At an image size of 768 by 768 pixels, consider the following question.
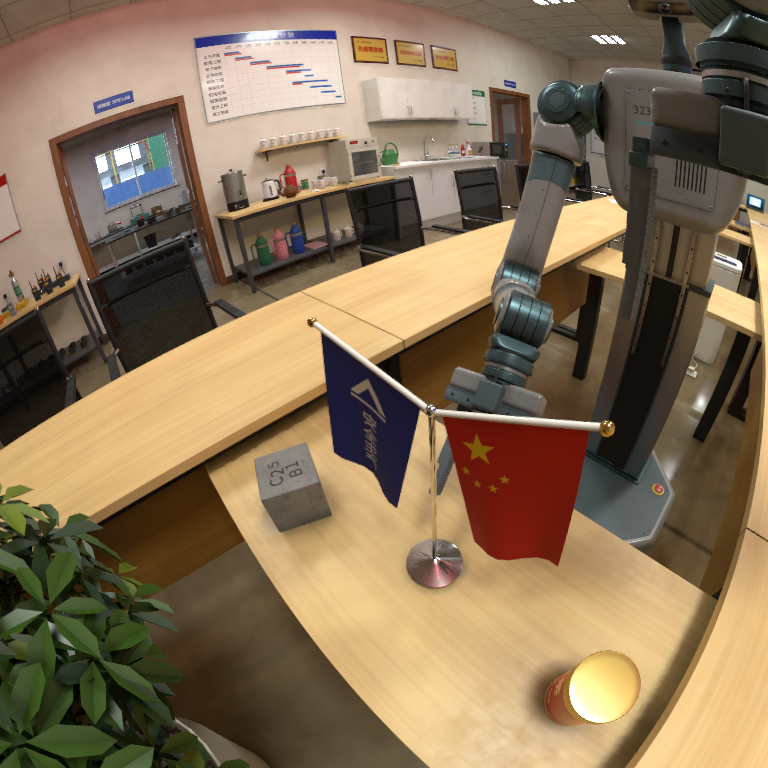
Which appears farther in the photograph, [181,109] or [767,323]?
[181,109]

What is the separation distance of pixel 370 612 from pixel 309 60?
15.946ft

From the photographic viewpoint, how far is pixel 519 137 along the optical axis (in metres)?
6.128

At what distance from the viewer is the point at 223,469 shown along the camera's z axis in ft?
2.455

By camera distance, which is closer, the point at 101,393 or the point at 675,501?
the point at 101,393

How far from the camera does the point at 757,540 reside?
1.142 feet

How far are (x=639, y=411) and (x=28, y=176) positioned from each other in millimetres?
4540

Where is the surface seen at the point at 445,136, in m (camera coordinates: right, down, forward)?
(0.930, -3.743, 4.807)

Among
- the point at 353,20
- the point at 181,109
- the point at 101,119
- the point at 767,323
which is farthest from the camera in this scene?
the point at 353,20

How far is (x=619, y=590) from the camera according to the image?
0.440 meters

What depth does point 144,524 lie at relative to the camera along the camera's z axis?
755 mm

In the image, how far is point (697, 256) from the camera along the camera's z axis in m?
0.620

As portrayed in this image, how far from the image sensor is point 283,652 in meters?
0.962

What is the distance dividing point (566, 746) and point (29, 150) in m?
4.549

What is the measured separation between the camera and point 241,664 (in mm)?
921

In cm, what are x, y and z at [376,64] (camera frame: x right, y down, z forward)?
(-9.6, -408.3, 360.7)

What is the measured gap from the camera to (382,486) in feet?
1.642

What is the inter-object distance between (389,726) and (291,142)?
447.5 centimetres

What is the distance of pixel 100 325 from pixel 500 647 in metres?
4.141

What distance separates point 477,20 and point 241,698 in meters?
7.794

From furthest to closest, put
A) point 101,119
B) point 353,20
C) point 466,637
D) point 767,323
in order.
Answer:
1. point 353,20
2. point 101,119
3. point 767,323
4. point 466,637

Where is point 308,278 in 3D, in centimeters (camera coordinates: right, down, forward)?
(-74.9, -104.6, 359.2)

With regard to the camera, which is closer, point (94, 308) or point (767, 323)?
point (767, 323)
